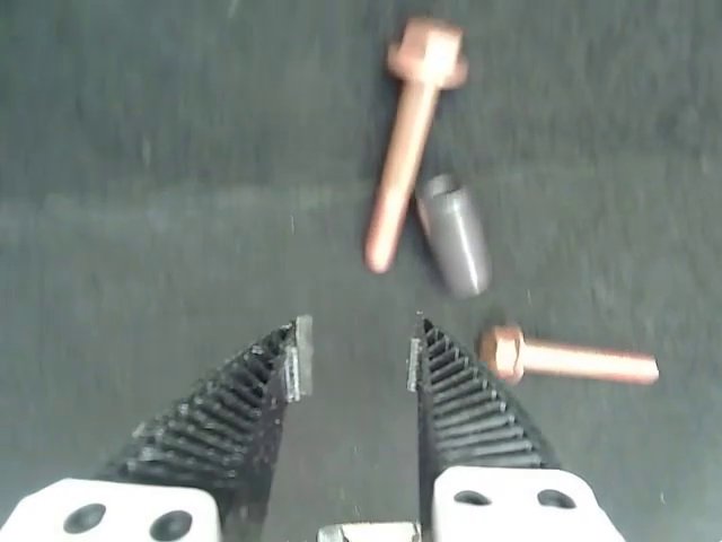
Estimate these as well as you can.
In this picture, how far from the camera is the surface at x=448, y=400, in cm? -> 9.7 cm
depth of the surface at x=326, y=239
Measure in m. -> 0.157 m
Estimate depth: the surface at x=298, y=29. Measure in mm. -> 124 mm
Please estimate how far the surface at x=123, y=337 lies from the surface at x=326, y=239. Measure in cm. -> 8.1 cm
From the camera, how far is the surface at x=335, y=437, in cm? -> 20.6 cm
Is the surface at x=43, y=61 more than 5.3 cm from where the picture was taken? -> yes
